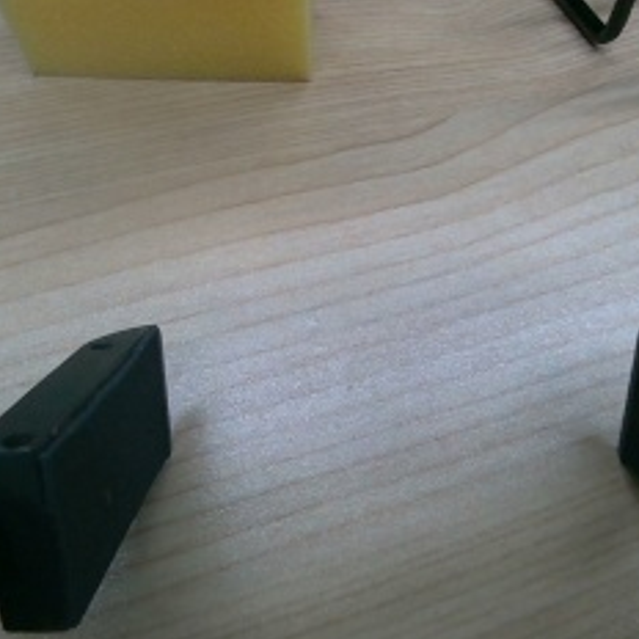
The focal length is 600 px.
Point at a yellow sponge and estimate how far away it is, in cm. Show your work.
Position in the image: (161, 37)
Opposite edges: (17, 39), (309, 39)
Size in pixels = 309 − 17 = 292 px
True size ≈ 6.8 cm
Depth = focal length × true size ÷ size in pixels = 600 × 6.8 ÷ 292 = 14.0 cm
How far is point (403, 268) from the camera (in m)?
0.12
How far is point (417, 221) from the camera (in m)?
0.13
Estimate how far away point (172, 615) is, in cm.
9.2
